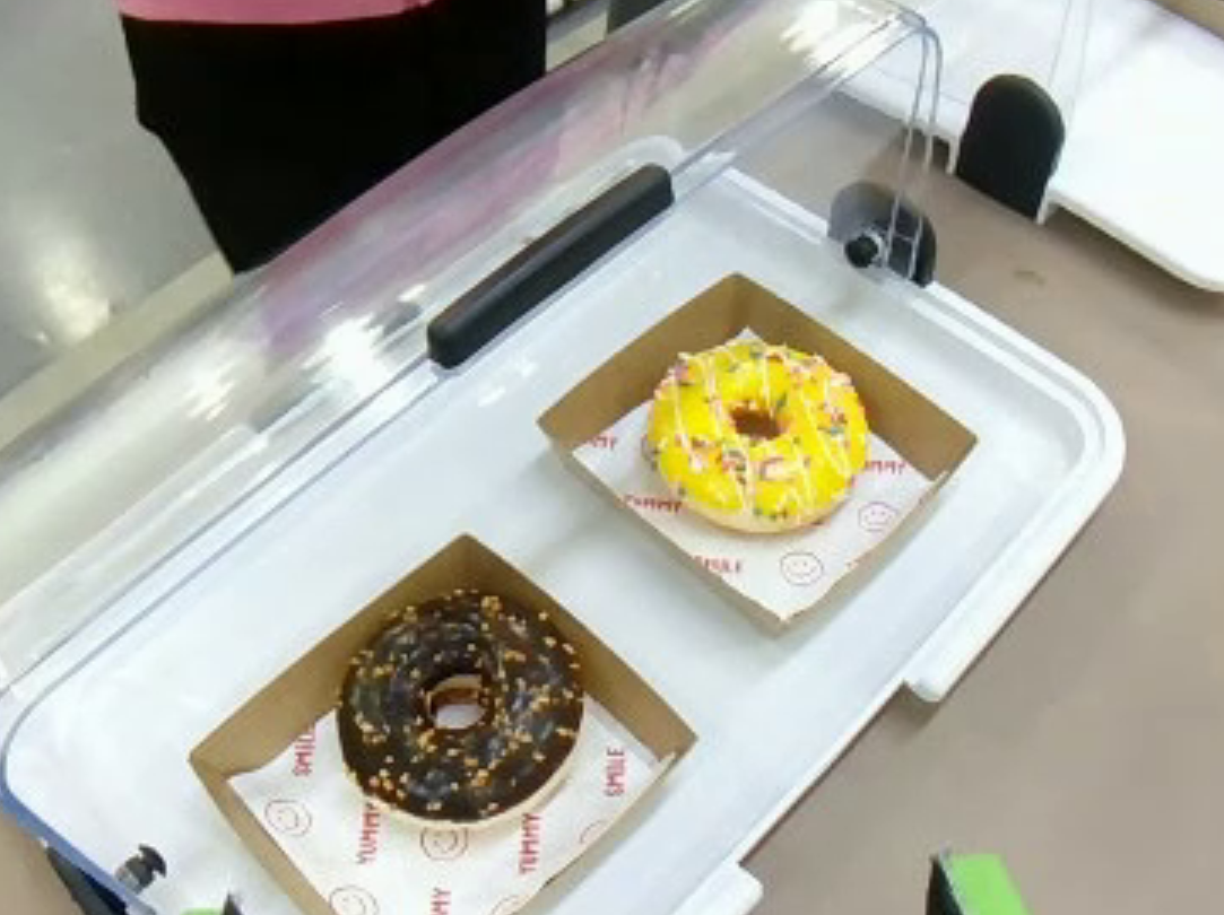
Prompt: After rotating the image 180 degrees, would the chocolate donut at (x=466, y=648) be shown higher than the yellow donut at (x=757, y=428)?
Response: Yes

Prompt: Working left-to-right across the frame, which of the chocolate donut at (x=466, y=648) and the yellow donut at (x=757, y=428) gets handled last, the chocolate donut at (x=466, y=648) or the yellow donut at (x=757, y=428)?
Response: The yellow donut

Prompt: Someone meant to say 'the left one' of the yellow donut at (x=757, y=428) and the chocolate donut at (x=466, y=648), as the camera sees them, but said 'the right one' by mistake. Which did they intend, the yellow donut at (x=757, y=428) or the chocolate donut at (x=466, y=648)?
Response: The chocolate donut

